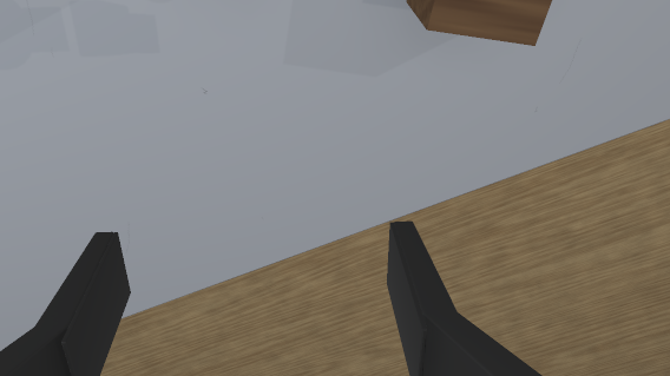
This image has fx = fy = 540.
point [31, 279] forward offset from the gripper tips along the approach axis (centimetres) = 19.1
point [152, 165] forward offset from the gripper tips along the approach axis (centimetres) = 18.6
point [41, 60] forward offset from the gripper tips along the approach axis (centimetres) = 18.4
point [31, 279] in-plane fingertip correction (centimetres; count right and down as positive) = (-16.8, 16.7)
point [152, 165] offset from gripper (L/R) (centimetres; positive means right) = -7.4
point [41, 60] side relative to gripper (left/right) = left
